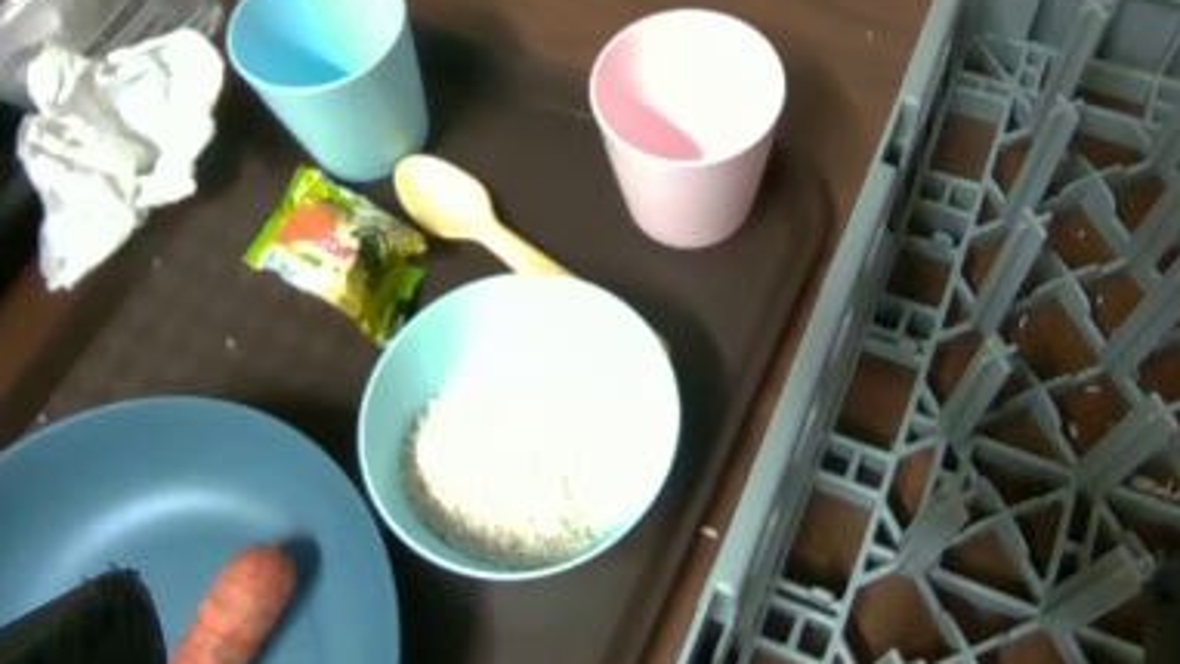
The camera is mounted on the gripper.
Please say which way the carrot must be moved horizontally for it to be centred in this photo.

right

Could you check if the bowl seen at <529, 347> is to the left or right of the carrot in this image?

right

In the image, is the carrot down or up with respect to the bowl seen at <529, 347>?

down

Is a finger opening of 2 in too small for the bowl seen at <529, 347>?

Yes.

